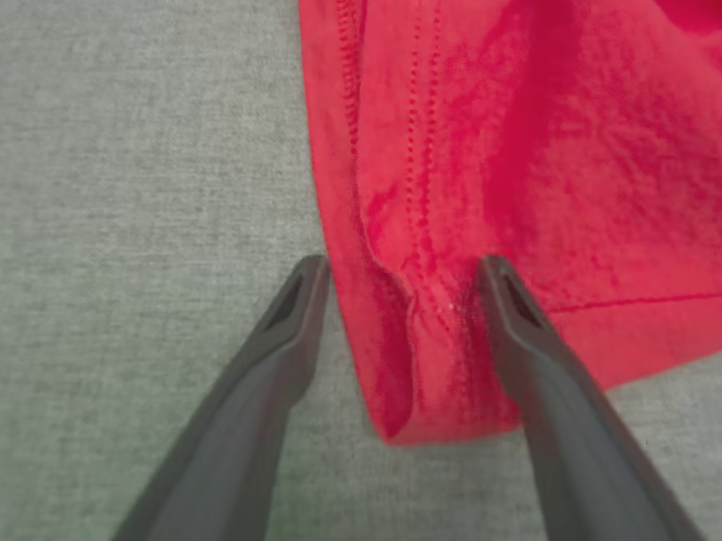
distance from camera to the spot at pixel column 377, row 540? -> 8.8 cm.
How far into the scene is the spot at pixel column 597, row 34, counting from the camera? -> 9.1 cm.
the depth at the spot at pixel column 474, row 345? -> 9.3 cm.
